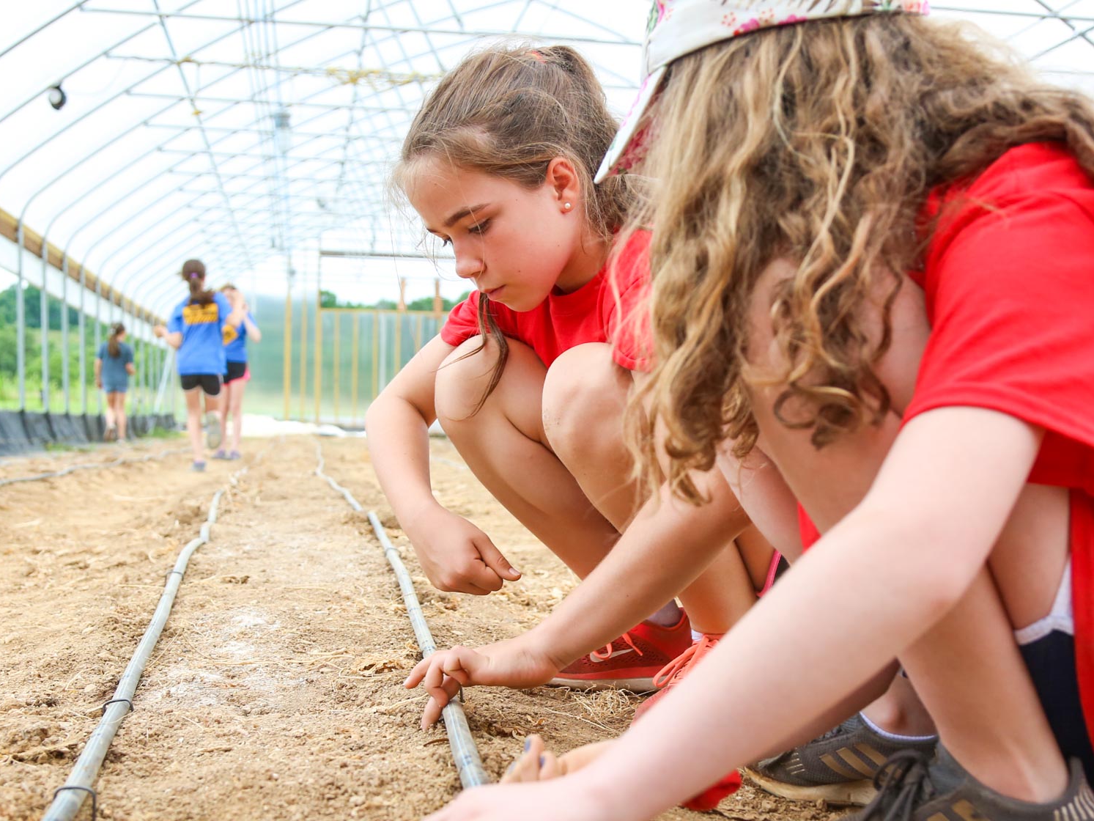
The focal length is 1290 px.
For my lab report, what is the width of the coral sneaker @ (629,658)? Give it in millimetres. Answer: 75 millimetres
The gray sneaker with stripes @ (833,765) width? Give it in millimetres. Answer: 72 millimetres
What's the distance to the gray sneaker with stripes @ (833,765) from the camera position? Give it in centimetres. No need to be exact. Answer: 128 centimetres
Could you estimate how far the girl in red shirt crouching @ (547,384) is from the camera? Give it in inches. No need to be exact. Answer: 59 inches
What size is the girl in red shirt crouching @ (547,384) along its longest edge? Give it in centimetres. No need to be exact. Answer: 75 centimetres
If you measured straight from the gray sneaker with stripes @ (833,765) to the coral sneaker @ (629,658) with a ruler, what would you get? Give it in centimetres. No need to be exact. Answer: 42 centimetres
